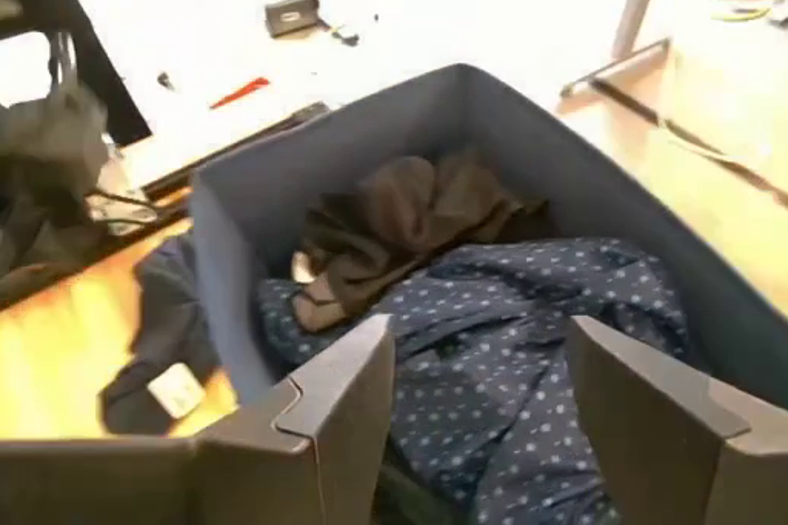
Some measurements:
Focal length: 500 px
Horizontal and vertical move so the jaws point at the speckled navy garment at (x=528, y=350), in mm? right 48, down 114
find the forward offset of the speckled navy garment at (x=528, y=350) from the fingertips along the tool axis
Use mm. 177
